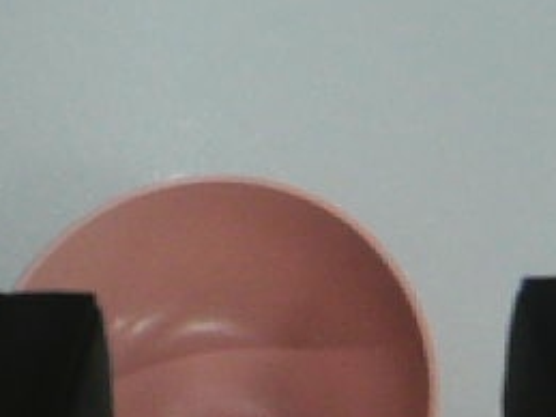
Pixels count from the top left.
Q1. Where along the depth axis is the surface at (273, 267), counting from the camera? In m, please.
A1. Estimated at 0.356 meters.

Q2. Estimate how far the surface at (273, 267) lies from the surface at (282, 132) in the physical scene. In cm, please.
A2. Estimated: 9.4 centimeters.

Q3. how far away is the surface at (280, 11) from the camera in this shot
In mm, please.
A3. Close to 472 millimeters.

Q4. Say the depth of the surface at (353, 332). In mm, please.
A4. Looks like 348 millimeters.

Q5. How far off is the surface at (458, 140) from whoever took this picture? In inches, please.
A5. Roughly 17.1 inches from the viewpoint.

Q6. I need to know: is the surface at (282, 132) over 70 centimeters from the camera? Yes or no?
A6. no

